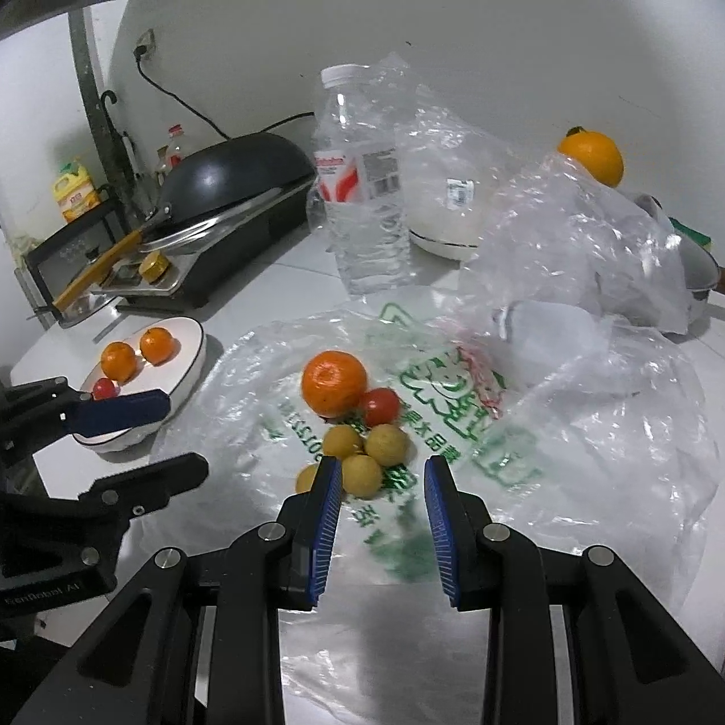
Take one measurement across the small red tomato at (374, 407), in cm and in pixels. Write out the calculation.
Physical span ≈ 2.7 cm
Opposite edges: (360, 410), (401, 402)
Span in the image = sqrt((401 - 360)^2 + (410 - 402)^2) = 42 px
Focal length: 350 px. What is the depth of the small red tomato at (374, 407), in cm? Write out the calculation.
Distance = focal length * physical span / span in the image = 350 * 2.7 / 42 = 22.5 cm
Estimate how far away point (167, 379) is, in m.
0.302
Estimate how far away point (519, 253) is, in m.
0.196
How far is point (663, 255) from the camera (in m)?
0.129
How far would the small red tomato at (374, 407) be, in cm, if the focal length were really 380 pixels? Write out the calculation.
Distance = focal length * physical span / span in the image = 380 * 2.7 / 42 = 24.4 cm
